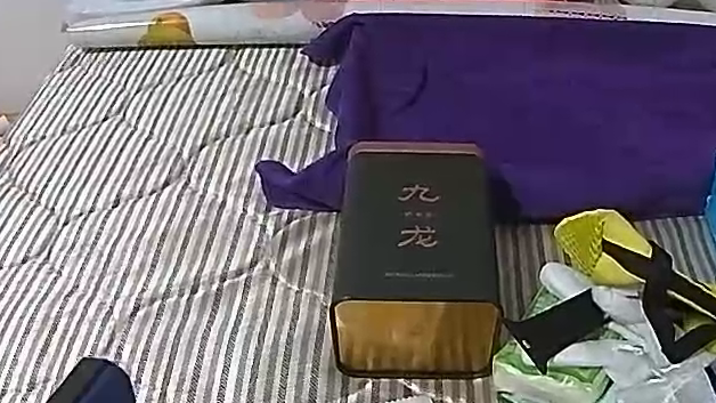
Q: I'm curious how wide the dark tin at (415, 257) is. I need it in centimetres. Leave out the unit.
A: 7.7
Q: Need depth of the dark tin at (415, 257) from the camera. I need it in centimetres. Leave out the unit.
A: 33.2
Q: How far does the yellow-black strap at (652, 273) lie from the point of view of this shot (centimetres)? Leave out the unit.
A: 29.3
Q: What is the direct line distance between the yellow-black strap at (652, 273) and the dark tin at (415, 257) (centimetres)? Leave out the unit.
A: 11.1
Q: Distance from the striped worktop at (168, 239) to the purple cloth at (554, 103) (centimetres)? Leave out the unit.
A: 30.4
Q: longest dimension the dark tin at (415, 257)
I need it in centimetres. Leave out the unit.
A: 12.9
